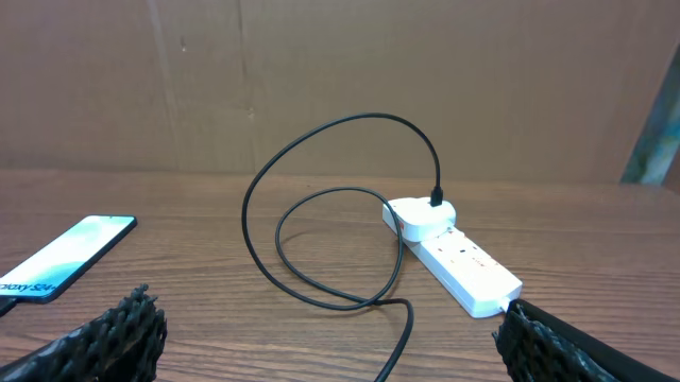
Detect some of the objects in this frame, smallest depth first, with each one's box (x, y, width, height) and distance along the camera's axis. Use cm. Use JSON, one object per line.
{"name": "white charger adapter", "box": [382, 197, 140, 121], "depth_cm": 33.9}
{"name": "smartphone", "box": [0, 215, 137, 88], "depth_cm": 36.8}

